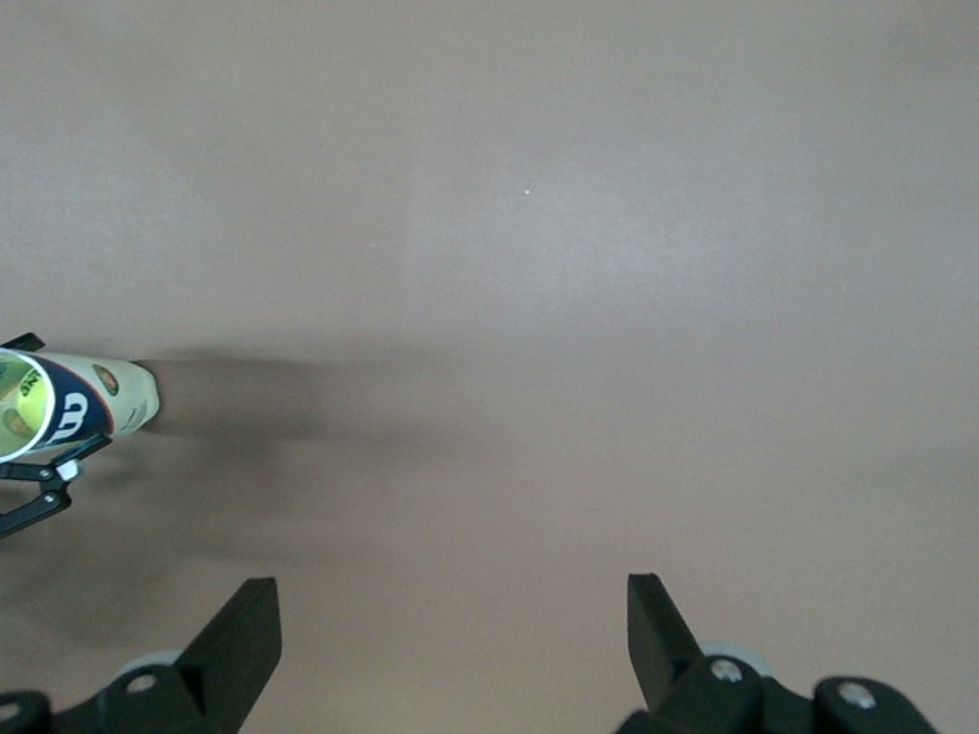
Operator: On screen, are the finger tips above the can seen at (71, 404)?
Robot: No.
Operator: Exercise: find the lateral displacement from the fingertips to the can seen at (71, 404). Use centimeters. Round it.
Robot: 28 cm to the left.
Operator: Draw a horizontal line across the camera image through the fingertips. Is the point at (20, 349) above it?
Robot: Yes.
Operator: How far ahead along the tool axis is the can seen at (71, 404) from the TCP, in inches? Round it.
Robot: Roughly 10 in.
